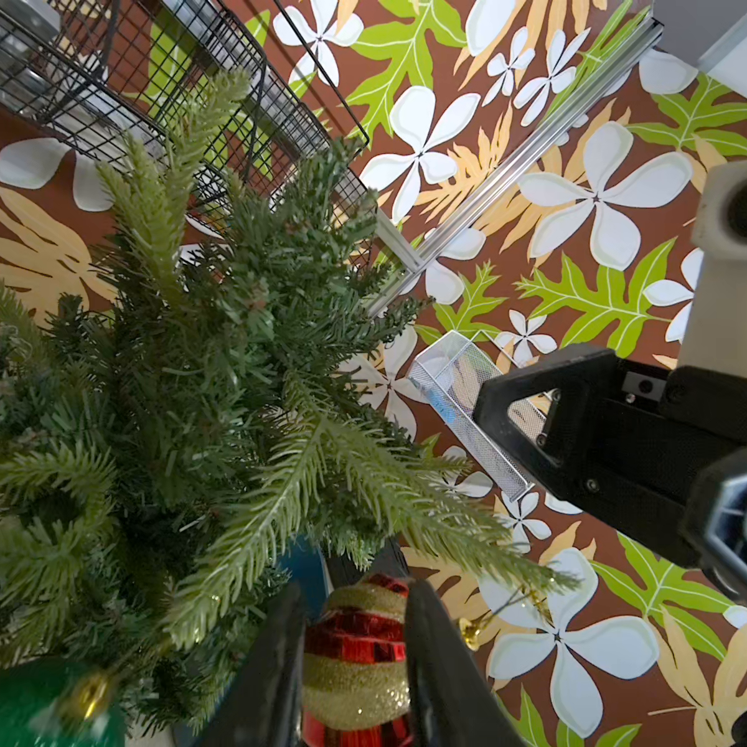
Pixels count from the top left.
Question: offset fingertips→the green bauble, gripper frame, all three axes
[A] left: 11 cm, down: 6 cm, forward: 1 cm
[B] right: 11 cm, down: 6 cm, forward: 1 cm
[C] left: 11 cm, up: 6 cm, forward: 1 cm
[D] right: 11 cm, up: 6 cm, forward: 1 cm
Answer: A

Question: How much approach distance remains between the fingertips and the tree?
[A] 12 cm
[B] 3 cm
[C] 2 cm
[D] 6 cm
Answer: D

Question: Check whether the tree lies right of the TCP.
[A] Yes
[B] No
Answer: B

